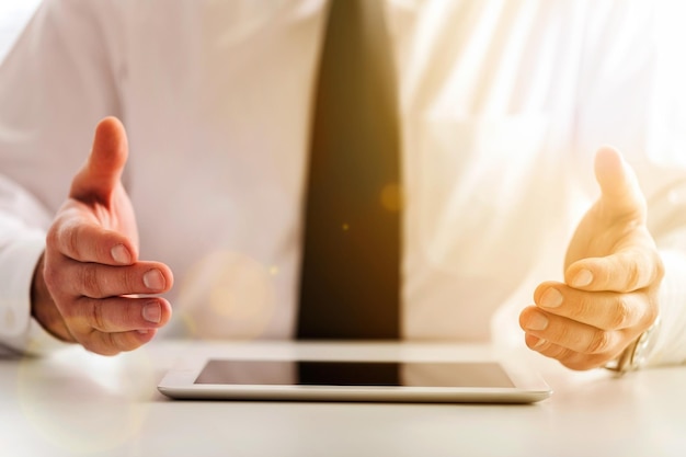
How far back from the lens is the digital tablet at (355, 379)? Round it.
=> The camera is 63 cm from the digital tablet at (355, 379).
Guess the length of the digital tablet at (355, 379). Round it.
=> It comes to about 24 cm.
